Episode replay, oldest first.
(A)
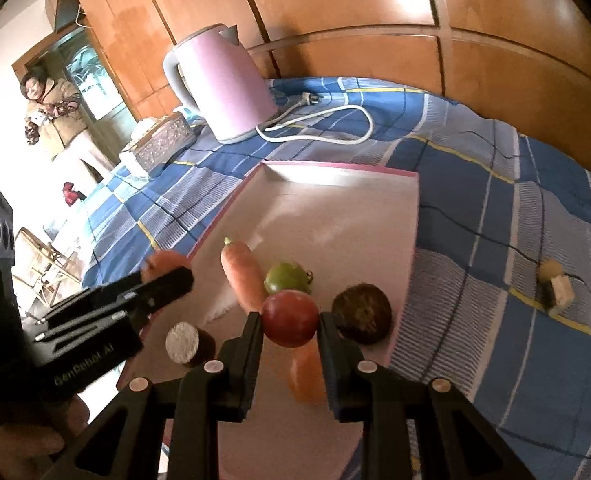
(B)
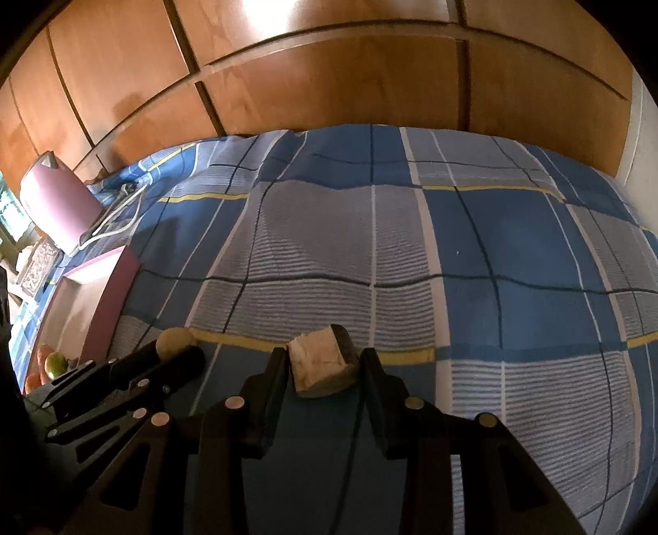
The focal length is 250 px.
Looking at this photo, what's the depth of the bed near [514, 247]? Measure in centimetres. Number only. 14.0
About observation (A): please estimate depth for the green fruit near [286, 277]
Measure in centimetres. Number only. 18.3
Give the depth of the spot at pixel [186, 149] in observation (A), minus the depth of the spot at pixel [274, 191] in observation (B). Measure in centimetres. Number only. 34.1
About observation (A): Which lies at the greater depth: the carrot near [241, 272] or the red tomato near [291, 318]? carrot
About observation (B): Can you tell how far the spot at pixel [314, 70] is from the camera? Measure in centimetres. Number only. 25.4
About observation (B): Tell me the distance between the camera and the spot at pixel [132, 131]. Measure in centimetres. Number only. 33.2
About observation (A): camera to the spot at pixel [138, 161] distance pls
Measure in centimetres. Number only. 46.2
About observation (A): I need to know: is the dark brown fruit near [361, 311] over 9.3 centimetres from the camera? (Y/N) Y
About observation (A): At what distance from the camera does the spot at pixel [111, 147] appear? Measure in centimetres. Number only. 295.0
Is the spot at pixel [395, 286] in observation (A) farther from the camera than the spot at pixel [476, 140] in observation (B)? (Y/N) N
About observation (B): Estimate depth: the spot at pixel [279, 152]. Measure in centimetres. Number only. 27.2
